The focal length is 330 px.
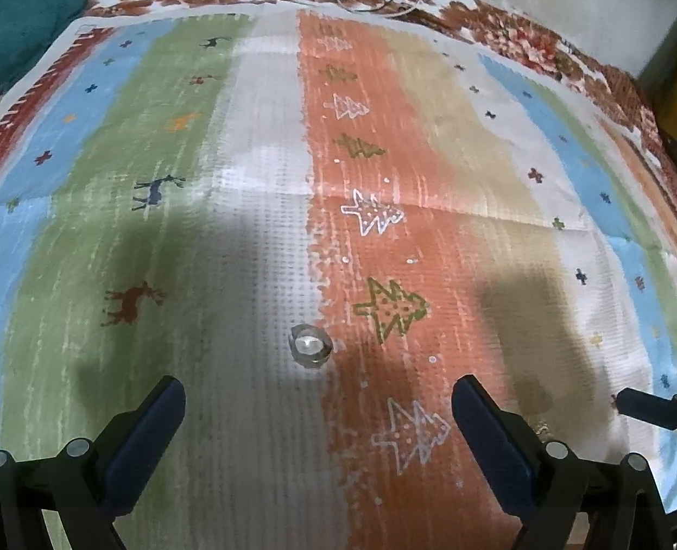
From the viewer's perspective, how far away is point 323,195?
217mm

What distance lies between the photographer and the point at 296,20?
1.236 feet

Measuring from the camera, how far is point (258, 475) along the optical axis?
0.413ft

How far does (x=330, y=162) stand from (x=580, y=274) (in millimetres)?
235

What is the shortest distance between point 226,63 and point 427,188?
0.25 m

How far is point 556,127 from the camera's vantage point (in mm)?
401

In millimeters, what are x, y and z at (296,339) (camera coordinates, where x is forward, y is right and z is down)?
(165, -21, 32)

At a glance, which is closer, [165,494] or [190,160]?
[165,494]

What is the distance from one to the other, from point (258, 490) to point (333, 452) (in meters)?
0.04

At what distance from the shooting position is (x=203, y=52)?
0.978 feet

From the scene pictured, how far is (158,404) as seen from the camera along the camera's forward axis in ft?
0.27

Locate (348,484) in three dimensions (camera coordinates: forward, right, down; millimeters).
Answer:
(132, 6, 96)

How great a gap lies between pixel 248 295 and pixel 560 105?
663 mm

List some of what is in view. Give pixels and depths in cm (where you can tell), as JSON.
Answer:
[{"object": "striped mat", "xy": [259, 174], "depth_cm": 21.4}, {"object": "clear stone", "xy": [310, 345]}]

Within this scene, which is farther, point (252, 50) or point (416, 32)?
point (416, 32)

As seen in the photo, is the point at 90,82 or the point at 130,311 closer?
the point at 130,311

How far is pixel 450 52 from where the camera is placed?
437 mm

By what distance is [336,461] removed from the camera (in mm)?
137
